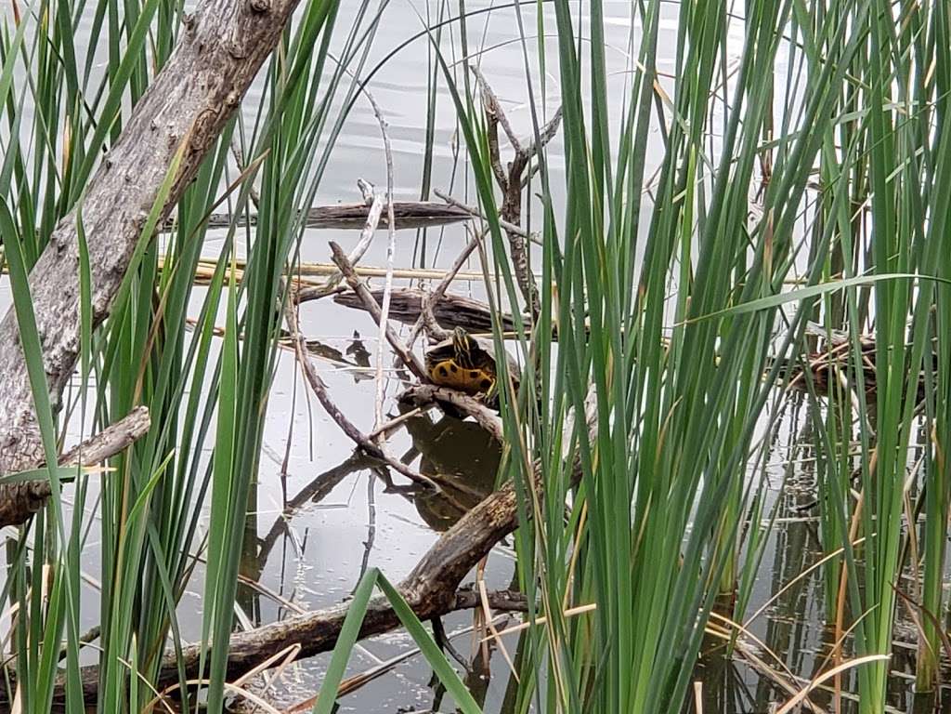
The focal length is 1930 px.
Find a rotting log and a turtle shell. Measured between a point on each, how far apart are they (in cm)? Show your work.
Rotting log: at (381, 616), depth ≈ 305.3 cm
Turtle shell: at (465, 363), depth ≈ 414.3 cm
Difference in the image plane ≈ 41.5 cm
Depth difference = 414.3 - 305.3 = 109.0 cm
Distance = √(difference in the image plane² + depth difference²) = √(41.5² + 109.0²) = 116.6 cm
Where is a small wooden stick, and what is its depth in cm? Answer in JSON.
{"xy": [338, 412], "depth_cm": 383.7}
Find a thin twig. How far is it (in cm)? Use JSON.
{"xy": [388, 264], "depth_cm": 380.9}
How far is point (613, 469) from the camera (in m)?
2.275
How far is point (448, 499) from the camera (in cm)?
380.0
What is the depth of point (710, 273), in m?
2.297
